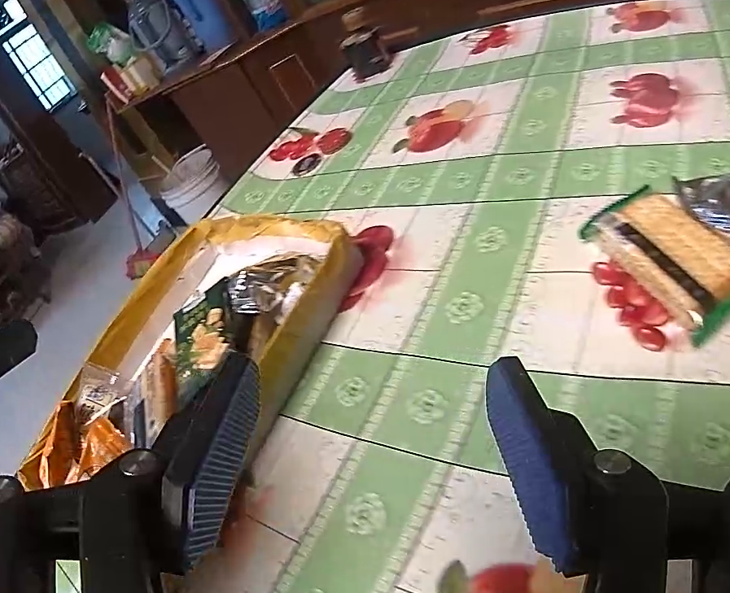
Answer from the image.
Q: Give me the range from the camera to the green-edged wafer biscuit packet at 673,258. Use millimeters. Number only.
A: 225
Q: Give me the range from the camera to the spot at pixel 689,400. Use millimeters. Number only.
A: 195
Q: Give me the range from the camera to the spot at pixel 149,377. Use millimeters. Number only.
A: 310
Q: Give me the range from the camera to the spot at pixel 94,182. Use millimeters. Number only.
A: 3512
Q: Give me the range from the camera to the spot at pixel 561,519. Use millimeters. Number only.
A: 74
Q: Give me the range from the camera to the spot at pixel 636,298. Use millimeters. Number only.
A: 244
